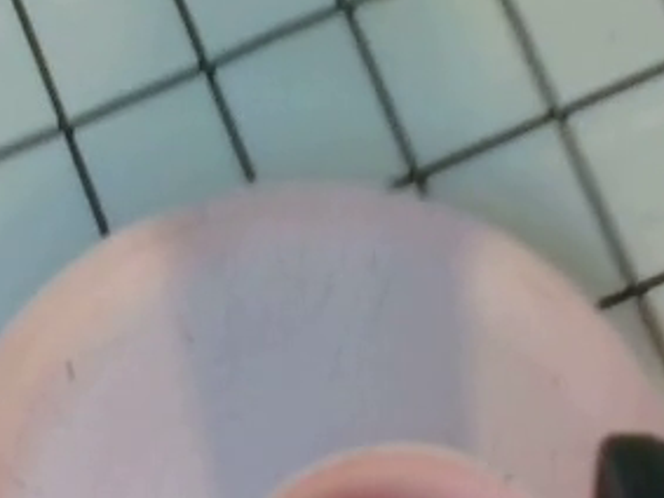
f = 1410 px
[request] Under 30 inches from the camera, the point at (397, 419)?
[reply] yes
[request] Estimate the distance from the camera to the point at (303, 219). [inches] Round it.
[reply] Close to 14 inches.
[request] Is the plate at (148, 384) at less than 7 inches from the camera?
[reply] no
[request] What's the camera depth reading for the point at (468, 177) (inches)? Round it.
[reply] Its depth is about 14 inches.
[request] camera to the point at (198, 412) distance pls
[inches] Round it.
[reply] Around 14 inches.
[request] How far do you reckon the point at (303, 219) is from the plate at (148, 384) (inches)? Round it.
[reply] It's about 2 inches.
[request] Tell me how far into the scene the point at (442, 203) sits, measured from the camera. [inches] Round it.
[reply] Its depth is about 14 inches.
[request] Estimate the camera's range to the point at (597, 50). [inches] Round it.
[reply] Roughly 14 inches from the viewpoint.
